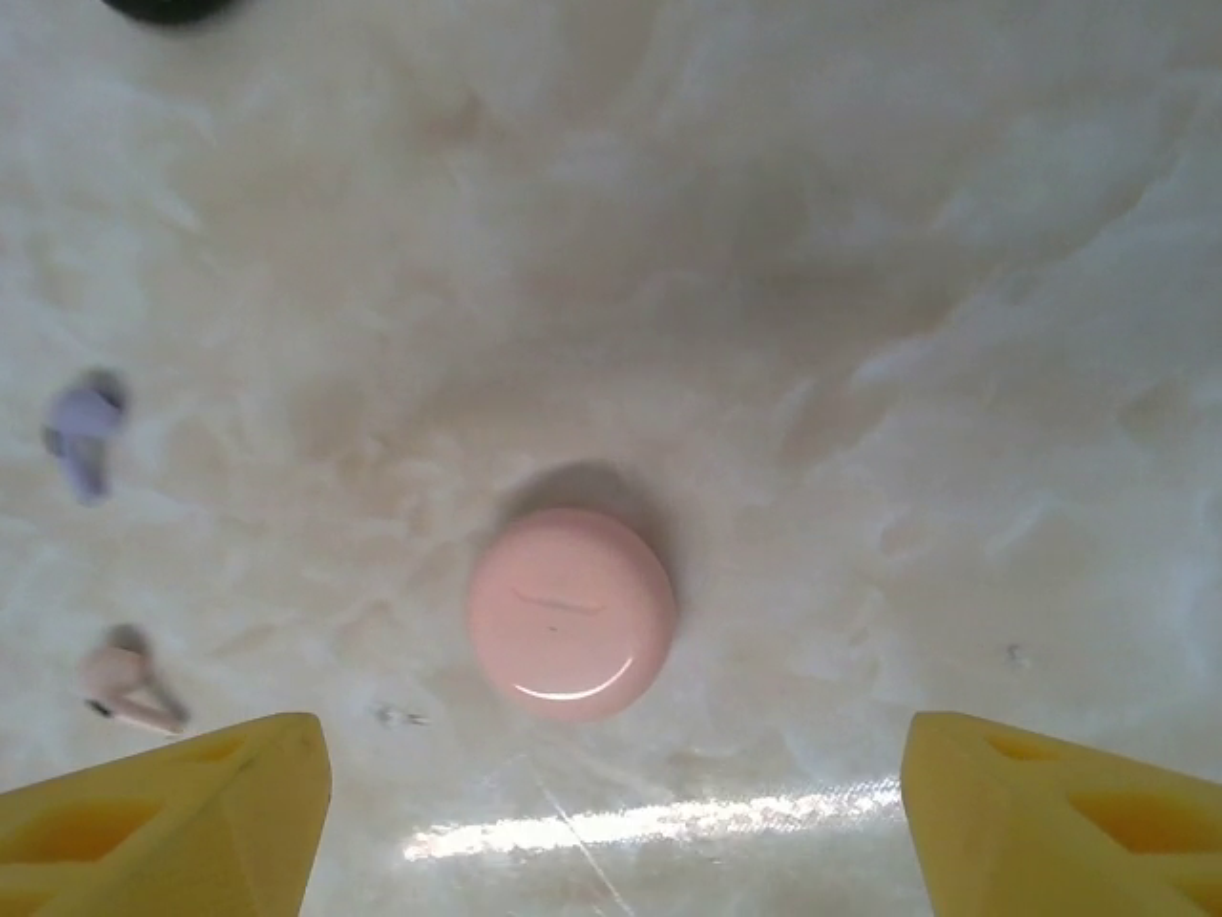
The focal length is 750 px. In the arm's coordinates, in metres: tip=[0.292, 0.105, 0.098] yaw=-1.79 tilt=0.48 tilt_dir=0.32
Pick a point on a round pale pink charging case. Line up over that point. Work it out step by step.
Round pale pink charging case: at (569, 602)
Spot straight below the gripper: (708, 601)
Error right in the picture ≈ -0.029 m
Error up in the picture ≈ 0.002 m
Picture right, in the arm's axes = (cos(yaw), sin(yaw)) = (cos(-1.79), sin(-1.79)) = (-0.217, -0.976)
Picture up, in the arm's axes = (-sin(yaw), cos(yaw)) = (0.976, -0.217)
Move = error right × picture right + error up × picture up = -0.029 × (-0.217, -0.976) + 0.002 × (0.976, -0.217) = (0.008, 0.028) m
New position = tip + move = (0.292, 0.105) + (0.008, 0.028) = (0.300, 0.133) m
Distance to move = √(0.008² + 0.028²) = 0.029 m
Lined up before moving (within 0.02 m)? 0.029 ≥ 0.02, so no
